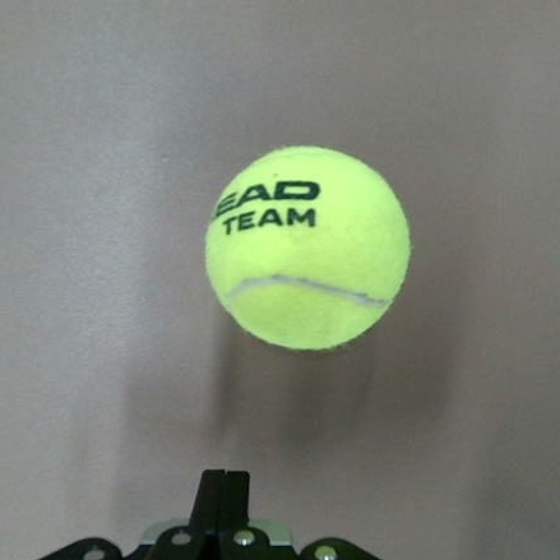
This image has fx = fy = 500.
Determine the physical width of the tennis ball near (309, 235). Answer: 2.4 inches
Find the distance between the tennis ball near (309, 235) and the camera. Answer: 5.3 inches
